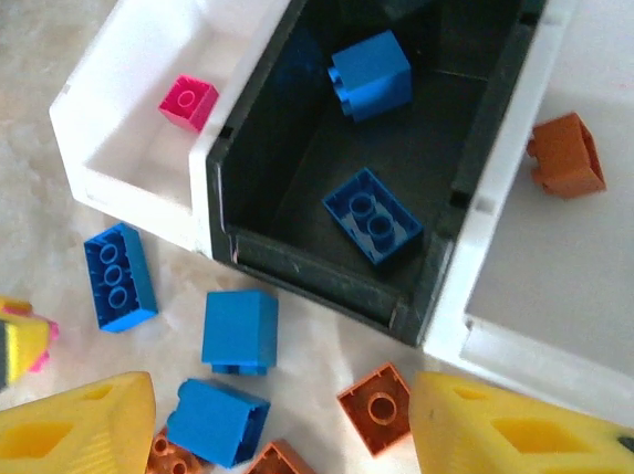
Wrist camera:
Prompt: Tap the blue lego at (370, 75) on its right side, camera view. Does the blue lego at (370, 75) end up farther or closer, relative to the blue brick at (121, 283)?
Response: closer

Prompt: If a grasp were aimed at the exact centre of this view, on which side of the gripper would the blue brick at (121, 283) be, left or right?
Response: left

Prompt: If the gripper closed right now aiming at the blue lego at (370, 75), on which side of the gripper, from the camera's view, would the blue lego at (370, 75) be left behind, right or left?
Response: right

